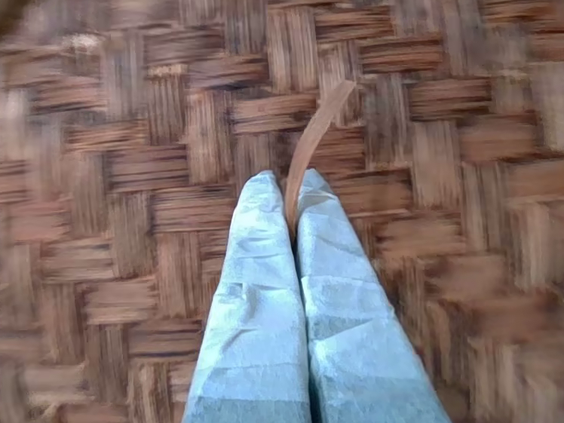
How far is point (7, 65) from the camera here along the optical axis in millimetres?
168

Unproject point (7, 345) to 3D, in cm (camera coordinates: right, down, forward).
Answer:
(-9.8, 4.8, 16.9)

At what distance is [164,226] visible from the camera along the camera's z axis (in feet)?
0.55

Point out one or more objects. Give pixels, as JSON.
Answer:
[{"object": "thin bamboo strip handle", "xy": [315, 132]}, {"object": "weave", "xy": [123, 145]}]

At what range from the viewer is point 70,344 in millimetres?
169

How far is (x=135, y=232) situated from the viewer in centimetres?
16.9

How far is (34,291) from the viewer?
17.0cm

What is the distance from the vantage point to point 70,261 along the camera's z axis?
17.0 cm

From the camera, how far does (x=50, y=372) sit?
0.555 ft

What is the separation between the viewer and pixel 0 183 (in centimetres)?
16.9

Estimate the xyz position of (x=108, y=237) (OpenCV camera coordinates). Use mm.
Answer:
(-62, 9, 169)

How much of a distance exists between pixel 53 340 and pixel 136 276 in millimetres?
38
